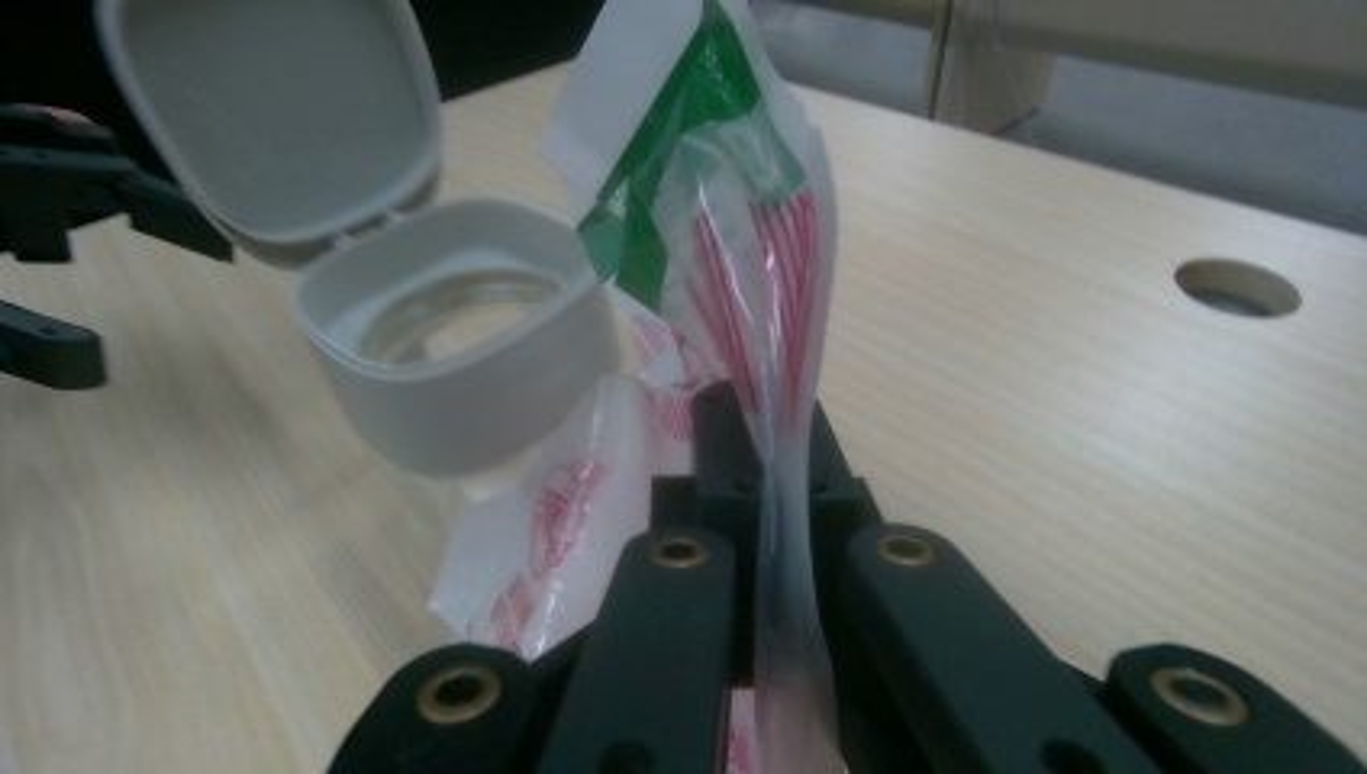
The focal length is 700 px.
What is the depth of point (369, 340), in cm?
20.2
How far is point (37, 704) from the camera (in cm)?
21.5
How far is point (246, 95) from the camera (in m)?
0.180
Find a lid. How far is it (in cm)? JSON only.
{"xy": [278, 88], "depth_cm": 18.5}
